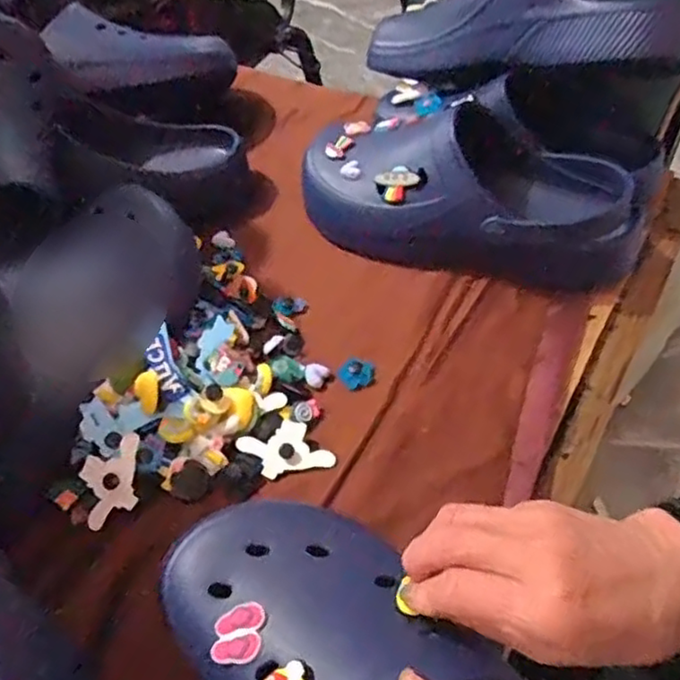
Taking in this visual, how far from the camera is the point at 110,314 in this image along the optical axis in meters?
0.505

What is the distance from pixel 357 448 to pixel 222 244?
245 mm

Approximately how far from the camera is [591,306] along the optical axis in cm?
51.5

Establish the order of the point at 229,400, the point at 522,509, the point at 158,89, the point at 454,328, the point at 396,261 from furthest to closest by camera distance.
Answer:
the point at 158,89
the point at 396,261
the point at 454,328
the point at 229,400
the point at 522,509

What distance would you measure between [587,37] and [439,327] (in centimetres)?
25.0

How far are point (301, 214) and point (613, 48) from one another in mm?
289

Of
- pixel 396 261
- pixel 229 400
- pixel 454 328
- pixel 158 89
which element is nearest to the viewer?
pixel 229 400

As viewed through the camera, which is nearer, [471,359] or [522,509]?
[522,509]

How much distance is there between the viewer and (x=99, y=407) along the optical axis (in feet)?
1.462

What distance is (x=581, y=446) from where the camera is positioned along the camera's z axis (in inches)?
18.15

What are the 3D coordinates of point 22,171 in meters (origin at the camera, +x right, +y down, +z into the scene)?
(-0.230, -0.122, 0.492)

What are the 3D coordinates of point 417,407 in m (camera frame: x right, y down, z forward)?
(0.055, 0.048, 0.477)

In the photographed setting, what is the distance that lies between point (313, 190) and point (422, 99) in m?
0.138

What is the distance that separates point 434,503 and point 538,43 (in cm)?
37.4

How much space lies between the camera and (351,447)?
1.496 feet

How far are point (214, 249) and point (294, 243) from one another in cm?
7.1

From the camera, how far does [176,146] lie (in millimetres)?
645

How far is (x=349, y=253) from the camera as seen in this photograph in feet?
1.916

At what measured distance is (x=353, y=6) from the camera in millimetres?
2192

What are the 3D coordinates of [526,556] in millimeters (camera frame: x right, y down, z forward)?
(78, 91, 277)

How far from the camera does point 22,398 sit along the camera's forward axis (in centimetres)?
45.6

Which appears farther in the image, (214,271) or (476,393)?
(214,271)

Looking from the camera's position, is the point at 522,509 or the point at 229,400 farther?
the point at 229,400
